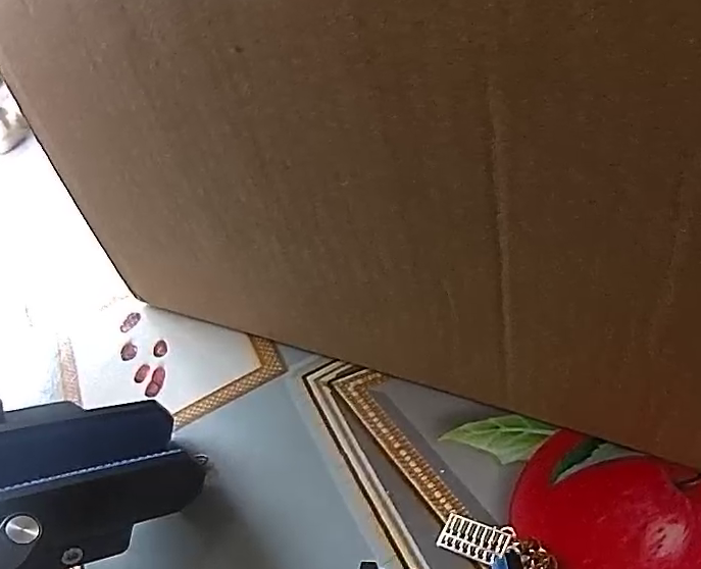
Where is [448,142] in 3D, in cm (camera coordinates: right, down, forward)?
(1.4, -2.2, 9.5)

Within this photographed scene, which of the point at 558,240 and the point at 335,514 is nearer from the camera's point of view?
the point at 558,240

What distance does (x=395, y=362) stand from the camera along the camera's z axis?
0.153 m

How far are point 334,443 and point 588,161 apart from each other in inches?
3.79

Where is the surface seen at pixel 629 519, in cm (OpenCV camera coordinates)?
(6.0, 4.9, 11.8)

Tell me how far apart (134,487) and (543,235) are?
10.4 cm

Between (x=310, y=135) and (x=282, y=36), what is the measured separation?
0.064 feet

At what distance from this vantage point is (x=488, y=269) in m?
0.112

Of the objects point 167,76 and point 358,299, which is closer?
point 167,76

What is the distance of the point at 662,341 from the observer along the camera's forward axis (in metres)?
0.101

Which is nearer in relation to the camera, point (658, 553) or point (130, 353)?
point (658, 553)

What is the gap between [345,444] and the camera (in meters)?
0.150

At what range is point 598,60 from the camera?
0.235 feet

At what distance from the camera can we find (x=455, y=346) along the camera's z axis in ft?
0.443

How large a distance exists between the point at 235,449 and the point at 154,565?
0.037 meters

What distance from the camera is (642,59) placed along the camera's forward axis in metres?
0.068

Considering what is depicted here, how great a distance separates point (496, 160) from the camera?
0.093 meters
